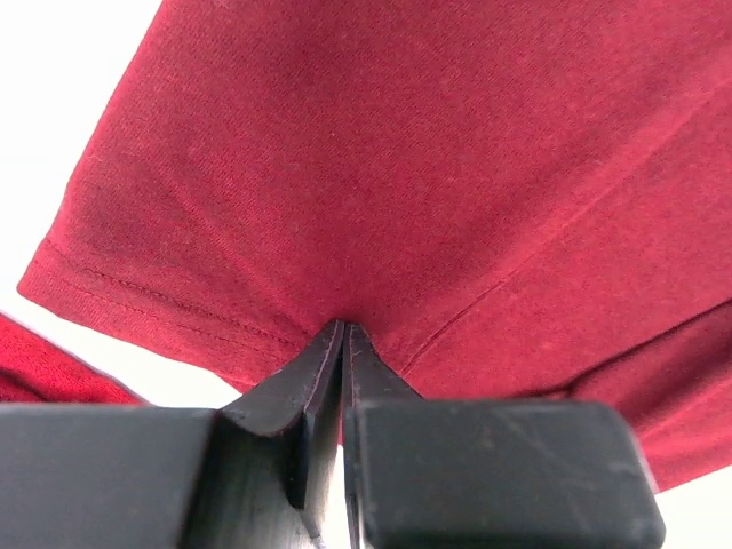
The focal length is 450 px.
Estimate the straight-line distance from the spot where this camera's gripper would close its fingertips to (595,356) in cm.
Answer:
9.1

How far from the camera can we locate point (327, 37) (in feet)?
0.318

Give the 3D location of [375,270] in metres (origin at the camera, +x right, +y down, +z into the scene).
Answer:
(0.004, -0.003, 0.134)

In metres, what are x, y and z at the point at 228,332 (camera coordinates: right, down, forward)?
(-0.042, 0.016, 0.140)

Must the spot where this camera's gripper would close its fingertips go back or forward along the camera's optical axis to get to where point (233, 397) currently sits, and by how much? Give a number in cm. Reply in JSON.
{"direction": "forward", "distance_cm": 2.4}

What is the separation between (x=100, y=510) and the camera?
0.029 m

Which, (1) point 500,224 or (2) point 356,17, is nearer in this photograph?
(2) point 356,17

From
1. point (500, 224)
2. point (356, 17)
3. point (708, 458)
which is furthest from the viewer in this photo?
point (708, 458)

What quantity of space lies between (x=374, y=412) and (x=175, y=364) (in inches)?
5.84

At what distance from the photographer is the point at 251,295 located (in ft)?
0.445

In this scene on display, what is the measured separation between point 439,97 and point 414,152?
0.015 metres

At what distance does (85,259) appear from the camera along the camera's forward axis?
0.121 meters

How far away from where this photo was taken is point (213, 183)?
11.5cm

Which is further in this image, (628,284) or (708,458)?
(708,458)

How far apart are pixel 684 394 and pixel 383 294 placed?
4.32 inches

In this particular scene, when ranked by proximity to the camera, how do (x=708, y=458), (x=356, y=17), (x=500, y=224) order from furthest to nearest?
1. (x=708, y=458)
2. (x=500, y=224)
3. (x=356, y=17)

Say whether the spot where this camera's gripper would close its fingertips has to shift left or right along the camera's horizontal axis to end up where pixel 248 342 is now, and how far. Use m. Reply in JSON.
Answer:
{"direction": "left", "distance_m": 0.031}

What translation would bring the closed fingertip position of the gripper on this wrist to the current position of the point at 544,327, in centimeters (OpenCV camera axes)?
(6.8, -0.1, 0.3)

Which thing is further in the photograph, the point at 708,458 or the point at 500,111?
the point at 708,458

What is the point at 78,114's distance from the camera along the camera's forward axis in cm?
11.1

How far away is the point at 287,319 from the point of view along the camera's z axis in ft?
0.464

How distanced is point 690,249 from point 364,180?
0.336ft

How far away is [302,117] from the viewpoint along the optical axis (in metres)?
0.107

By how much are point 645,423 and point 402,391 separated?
0.396 ft

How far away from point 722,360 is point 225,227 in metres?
0.164

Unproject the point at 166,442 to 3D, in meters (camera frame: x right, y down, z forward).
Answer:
(-0.014, 0.011, 0.032)

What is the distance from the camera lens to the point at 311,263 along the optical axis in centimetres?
13.1
